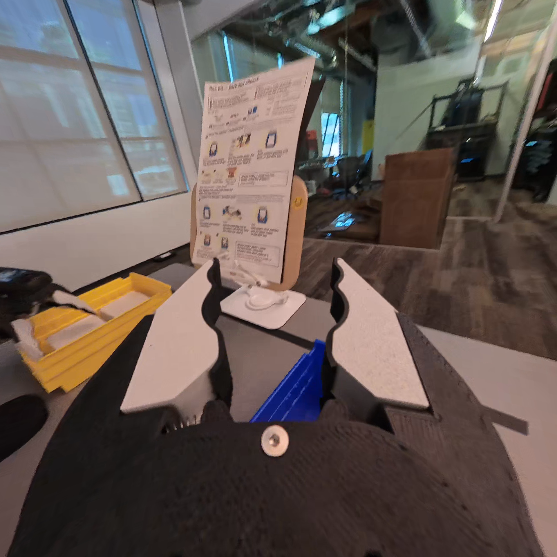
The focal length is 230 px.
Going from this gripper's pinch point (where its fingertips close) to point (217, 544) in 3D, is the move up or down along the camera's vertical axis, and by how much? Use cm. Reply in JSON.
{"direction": "down", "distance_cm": 5.6}

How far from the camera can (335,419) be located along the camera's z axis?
0.057 meters

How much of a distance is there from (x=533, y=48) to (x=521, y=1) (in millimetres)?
1896

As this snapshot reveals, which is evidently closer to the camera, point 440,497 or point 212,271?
point 440,497

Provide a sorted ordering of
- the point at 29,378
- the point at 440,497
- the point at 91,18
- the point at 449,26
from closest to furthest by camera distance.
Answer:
the point at 440,497 → the point at 29,378 → the point at 91,18 → the point at 449,26

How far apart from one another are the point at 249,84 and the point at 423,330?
2.139 ft

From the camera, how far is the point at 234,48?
3.744 m

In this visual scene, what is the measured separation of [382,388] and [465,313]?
76.83 inches

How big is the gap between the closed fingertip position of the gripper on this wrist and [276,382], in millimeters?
355

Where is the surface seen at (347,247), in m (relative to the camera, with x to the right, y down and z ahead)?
(0.829, -0.372, 2.813)

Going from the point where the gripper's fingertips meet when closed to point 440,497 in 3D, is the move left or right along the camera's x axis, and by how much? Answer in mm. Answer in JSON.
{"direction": "right", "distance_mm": 31}

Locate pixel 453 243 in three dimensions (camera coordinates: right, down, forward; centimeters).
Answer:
(191.6, -38.6, 256.2)

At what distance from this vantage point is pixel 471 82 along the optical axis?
4.505 metres

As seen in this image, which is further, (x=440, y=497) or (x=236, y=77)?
(x=236, y=77)

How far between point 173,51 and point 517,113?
579.6 cm

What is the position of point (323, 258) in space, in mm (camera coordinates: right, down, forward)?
(509, -229, 2622)

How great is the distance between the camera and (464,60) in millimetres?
4448

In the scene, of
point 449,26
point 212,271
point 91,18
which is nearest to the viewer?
point 212,271

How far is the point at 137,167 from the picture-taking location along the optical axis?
2912mm

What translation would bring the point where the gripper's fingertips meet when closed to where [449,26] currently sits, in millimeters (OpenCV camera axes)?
(3169, -4640, 4167)

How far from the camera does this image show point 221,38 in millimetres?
3479

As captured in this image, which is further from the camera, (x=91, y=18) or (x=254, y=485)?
(x=91, y=18)

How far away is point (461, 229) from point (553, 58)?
134.80 inches

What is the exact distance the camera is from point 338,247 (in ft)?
9.344

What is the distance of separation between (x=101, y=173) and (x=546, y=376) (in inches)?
140.00

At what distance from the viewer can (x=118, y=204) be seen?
2.799m

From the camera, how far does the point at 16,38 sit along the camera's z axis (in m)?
1.982
